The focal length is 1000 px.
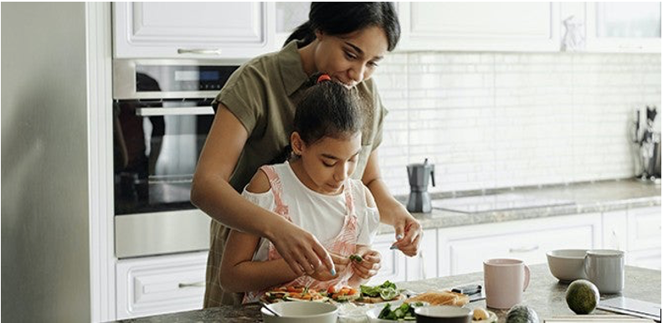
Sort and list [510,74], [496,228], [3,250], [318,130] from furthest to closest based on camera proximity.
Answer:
1. [510,74]
2. [496,228]
3. [3,250]
4. [318,130]

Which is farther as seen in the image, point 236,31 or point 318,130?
point 236,31

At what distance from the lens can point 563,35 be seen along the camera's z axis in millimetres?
4699

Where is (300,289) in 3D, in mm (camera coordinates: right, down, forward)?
(-69, 279, 2188)

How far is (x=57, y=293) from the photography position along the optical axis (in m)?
3.52

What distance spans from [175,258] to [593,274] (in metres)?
1.83

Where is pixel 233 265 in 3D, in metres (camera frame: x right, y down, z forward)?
(-0.23, 0.24, 2.32)

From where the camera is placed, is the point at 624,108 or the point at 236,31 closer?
the point at 236,31

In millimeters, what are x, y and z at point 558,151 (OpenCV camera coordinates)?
(1203, -51, 5305)

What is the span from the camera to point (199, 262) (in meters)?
3.78

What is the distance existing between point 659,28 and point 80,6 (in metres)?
3.04

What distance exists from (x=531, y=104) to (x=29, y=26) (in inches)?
106

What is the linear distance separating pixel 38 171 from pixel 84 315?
544 millimetres

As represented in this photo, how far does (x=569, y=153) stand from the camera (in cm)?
535

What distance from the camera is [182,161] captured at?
12.4 feet

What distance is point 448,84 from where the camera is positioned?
4.82m

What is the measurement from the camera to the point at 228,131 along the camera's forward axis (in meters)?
2.38

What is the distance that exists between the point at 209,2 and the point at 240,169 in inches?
54.3

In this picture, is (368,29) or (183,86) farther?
(183,86)

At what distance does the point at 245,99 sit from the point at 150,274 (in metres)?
1.47

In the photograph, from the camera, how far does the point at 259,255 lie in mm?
2348

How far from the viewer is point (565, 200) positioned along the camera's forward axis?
15.2ft

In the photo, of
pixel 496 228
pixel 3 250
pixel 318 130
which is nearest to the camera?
pixel 318 130
